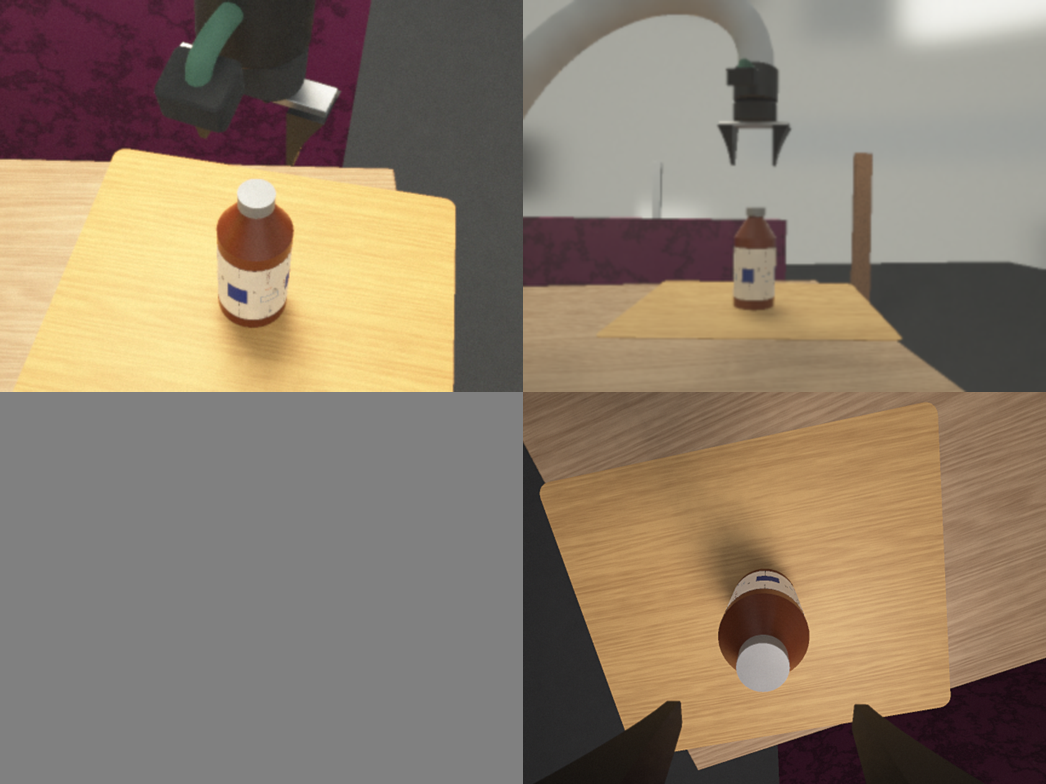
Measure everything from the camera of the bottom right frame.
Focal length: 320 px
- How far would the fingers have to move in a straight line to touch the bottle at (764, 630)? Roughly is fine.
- 3 inches
